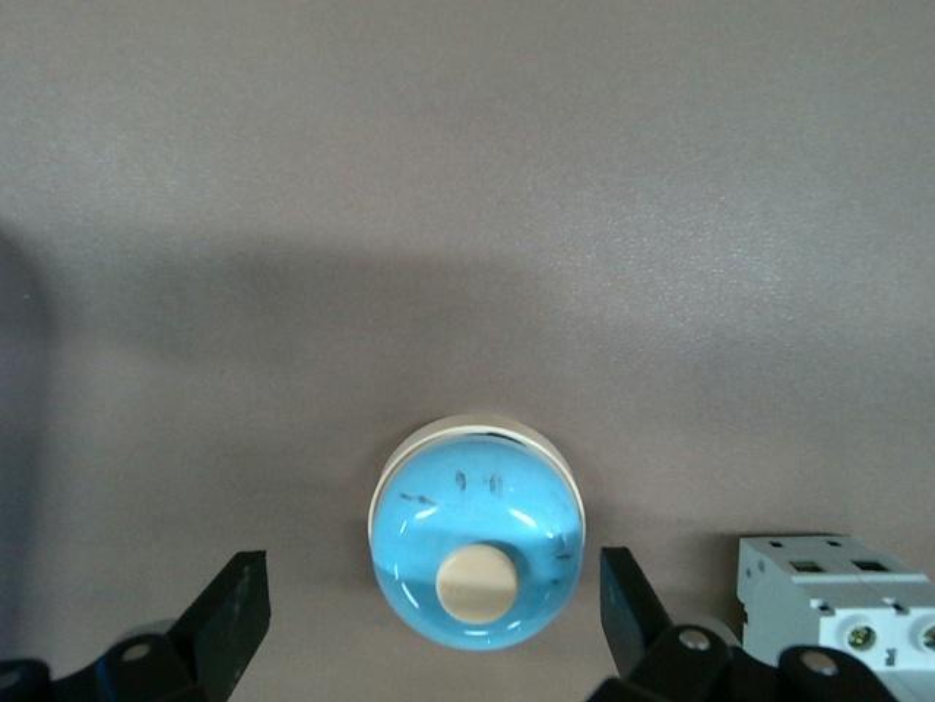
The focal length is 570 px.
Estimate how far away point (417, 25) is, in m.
0.158
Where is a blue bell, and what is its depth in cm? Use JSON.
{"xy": [476, 549], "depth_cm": 13.8}
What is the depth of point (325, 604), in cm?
18.2
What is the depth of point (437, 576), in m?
0.138
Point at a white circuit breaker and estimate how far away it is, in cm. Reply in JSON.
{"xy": [832, 598], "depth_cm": 13.9}
